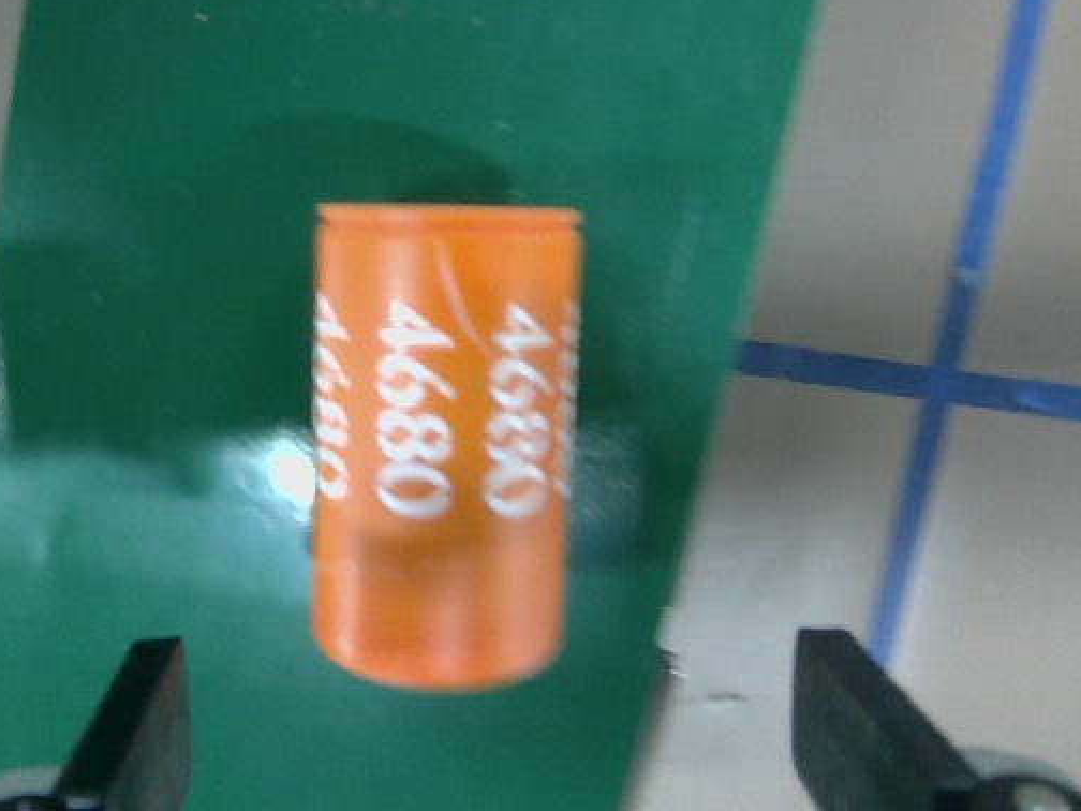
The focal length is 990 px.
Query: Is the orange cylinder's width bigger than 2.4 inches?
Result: No.
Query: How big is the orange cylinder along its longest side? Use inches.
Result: Approximately 3.1 inches.
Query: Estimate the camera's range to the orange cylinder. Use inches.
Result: Approximately 6.2 inches.
